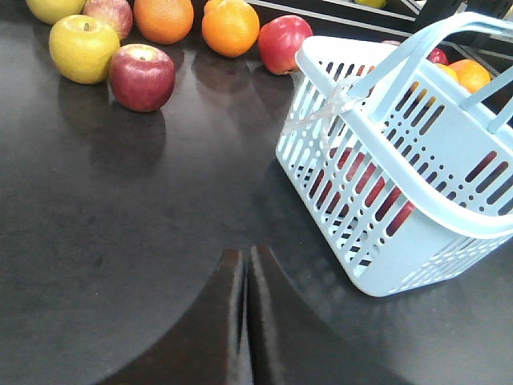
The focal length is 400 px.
What depth does the camera see the red apple at column 143, row 74 at? Tell me briefly. -> Around 46.6cm.
gripper aperture needed for the red apple at column 143, row 74? Tell me briefly. -> Something like 7.6cm.
Need depth of the orange at column 163, row 20 from the camera. Tell me briefly. -> Looks like 60.9cm.
